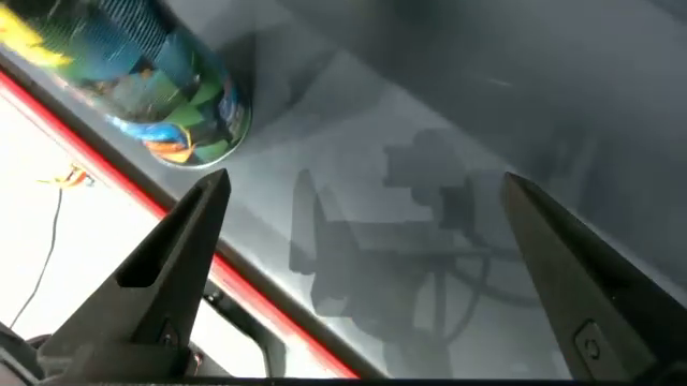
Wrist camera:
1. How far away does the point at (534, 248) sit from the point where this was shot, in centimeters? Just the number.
10.3
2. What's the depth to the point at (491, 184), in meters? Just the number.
0.226
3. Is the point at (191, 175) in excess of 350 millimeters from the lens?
no
